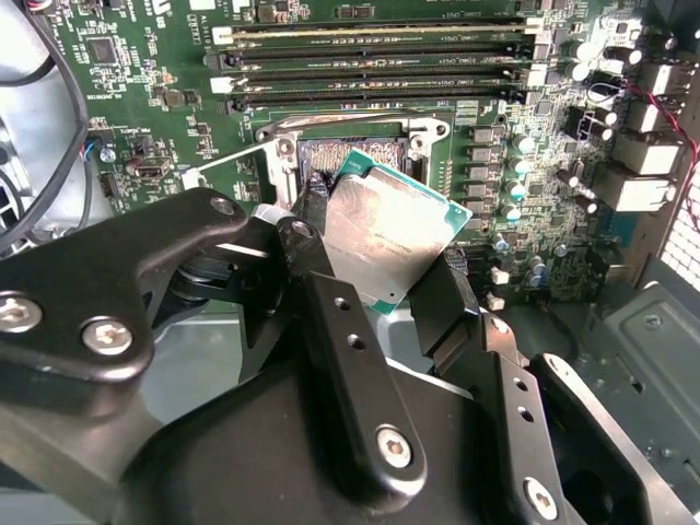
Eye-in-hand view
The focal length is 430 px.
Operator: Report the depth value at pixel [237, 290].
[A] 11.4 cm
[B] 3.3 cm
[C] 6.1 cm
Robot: [A] 11.4 cm
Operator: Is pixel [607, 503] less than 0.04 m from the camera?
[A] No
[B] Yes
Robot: [A] No
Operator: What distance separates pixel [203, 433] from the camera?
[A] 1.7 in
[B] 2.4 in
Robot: [B] 2.4 in
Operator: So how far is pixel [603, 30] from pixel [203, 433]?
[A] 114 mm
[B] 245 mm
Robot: [B] 245 mm
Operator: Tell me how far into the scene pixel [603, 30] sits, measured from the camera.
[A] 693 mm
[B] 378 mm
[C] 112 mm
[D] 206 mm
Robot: [D] 206 mm
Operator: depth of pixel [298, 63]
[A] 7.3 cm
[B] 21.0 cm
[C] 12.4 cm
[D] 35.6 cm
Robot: [B] 21.0 cm
